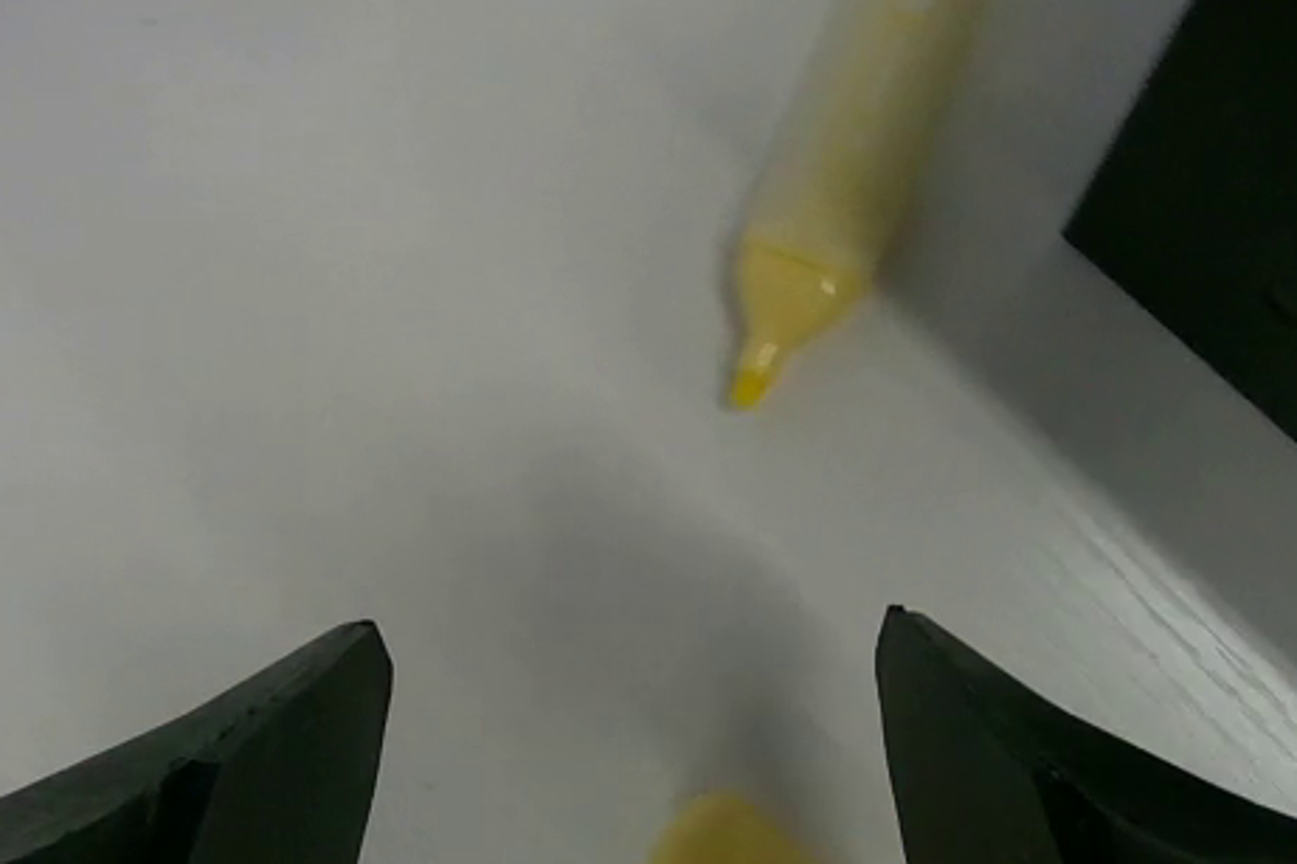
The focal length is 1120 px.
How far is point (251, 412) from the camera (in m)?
0.211
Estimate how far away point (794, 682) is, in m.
0.190
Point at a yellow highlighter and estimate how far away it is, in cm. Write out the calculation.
Pixel: (862, 125)
Opposite edges: (798, 97), (926, 150)
Size in pixels = sqrt((926 - 798)^2 + (150 - 97)^2) = 139 px
Actual size: about 2.5 cm
Depth = focal length * actual size / size in pixels = 1120 * 2.5 / 139 = 20.1 cm
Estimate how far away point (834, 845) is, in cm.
18.6
